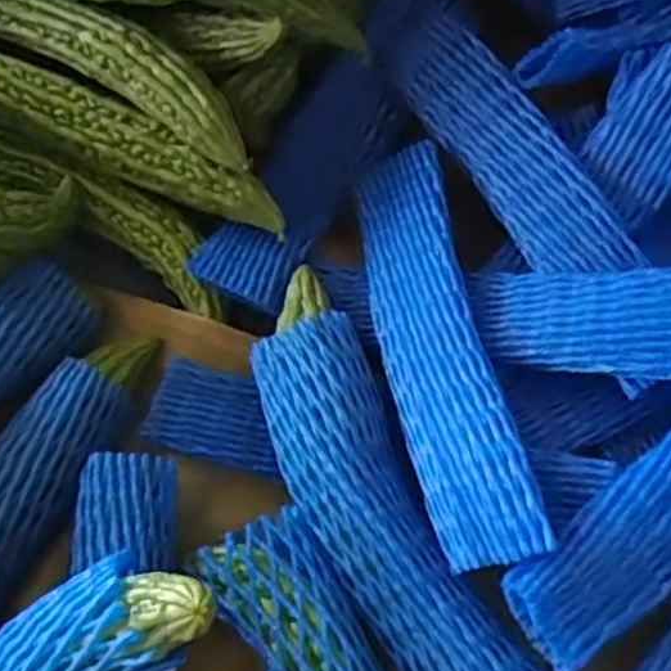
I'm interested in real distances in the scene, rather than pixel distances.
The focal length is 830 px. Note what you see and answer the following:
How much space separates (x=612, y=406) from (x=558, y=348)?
0.150ft

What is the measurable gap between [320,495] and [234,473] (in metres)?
0.072

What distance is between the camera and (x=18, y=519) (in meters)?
0.393

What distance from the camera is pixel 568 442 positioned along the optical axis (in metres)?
0.426

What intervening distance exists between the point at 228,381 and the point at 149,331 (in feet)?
0.183

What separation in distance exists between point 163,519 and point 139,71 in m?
0.235

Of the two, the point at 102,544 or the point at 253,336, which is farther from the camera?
the point at 253,336

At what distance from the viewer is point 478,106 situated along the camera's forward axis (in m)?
0.483

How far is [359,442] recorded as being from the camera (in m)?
0.396

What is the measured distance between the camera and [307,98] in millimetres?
509

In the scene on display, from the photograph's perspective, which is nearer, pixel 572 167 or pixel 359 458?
pixel 359 458

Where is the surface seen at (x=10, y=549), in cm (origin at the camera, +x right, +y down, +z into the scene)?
(-16.2, 10.7, 39.0)

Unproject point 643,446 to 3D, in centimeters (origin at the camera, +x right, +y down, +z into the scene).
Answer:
(15.7, 5.9, 43.9)

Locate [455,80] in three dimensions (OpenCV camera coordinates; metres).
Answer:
(0.066, -0.142, 0.488)

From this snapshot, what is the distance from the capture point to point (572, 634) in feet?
1.196

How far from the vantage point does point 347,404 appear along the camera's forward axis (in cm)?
40.2

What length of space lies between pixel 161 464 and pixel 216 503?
0.046m

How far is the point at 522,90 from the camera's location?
0.479 meters

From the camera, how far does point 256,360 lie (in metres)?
0.422

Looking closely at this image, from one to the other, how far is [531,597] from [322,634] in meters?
0.094

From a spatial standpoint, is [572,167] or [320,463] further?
[572,167]
